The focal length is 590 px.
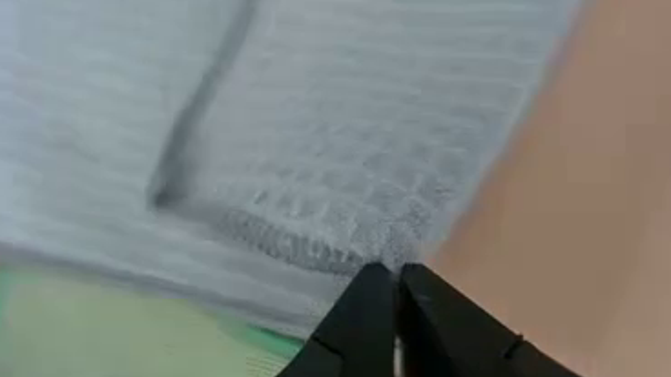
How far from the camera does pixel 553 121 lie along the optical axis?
0.196 meters

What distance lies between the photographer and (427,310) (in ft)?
0.273

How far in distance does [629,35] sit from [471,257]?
0.090 metres

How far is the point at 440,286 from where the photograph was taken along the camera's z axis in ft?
0.306

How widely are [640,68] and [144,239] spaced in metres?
0.178

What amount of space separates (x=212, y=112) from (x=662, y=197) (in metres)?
0.155

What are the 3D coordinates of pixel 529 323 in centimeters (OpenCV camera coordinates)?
(6.6, 4.6, 19.9)

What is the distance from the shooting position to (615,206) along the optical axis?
0.195m

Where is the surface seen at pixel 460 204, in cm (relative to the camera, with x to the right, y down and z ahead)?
(4.2, 0.6, 19.8)

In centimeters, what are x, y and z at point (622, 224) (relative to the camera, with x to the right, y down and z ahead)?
(9.6, 1.2, 19.5)

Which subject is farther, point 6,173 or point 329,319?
point 6,173

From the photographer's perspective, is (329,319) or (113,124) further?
(113,124)

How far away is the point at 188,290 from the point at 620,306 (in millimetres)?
148

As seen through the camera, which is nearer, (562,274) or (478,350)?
(478,350)

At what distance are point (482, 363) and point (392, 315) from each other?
17 millimetres

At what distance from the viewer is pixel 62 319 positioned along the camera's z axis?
213 mm

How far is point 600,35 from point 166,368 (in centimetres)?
18.8

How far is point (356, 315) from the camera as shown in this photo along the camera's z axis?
0.265ft

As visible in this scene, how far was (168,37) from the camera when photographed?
0.206 meters

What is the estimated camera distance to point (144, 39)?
0.678 ft

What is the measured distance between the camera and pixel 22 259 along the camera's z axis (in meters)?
0.214
